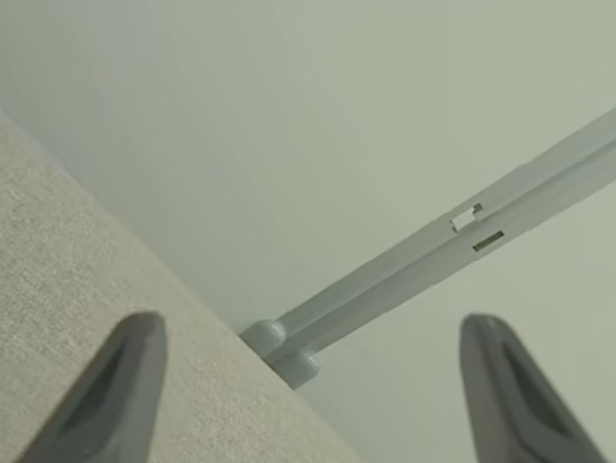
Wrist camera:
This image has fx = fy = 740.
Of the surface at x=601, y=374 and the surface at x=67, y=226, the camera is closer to the surface at x=67, y=226.
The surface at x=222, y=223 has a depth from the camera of 0.732 m.
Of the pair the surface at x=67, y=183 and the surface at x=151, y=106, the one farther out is the surface at x=151, y=106.
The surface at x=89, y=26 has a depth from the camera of 0.638 m.
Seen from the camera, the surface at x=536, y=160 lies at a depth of 0.695 m.
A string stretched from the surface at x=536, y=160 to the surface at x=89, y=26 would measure 0.419 m.
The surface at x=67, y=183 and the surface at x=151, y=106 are 0.276 m apart.
